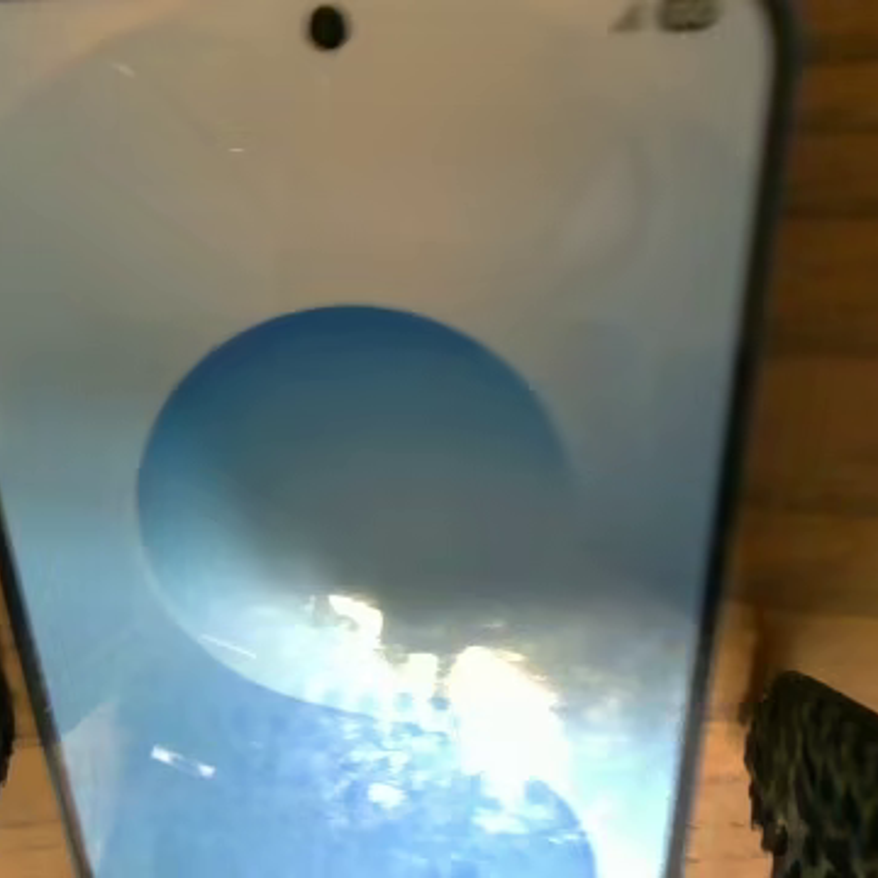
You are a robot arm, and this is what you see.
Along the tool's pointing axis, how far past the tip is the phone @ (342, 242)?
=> 6mm forward.
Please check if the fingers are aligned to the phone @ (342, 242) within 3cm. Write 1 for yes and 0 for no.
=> 0
